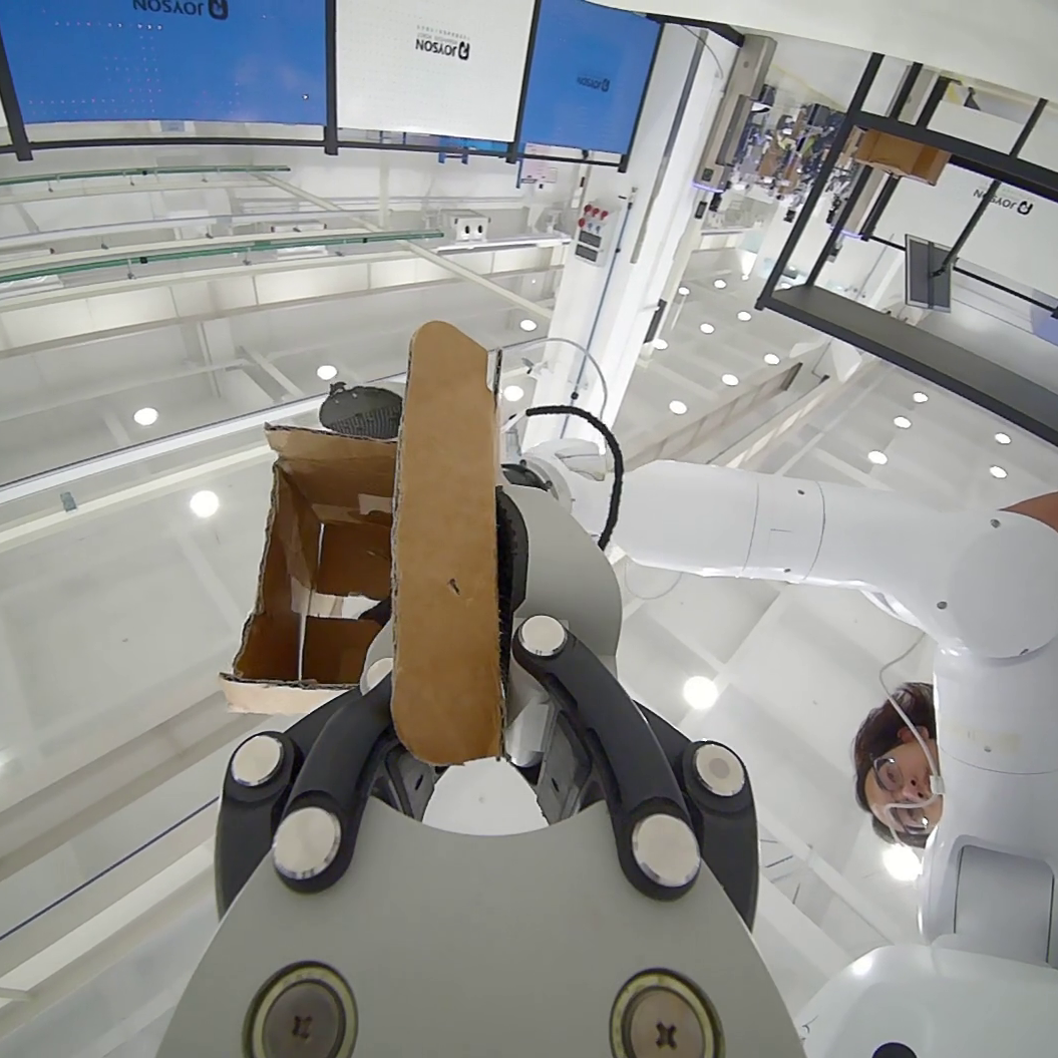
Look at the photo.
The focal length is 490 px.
What would a ruler say the cardboard at [447, 685] is, lengthwise? 3.4 inches
Please tell me the depth of the cardboard at [447, 685] as seen from the camera. 3.2 inches
Can I get the width of the cardboard at [447, 685]? 0.7 inches
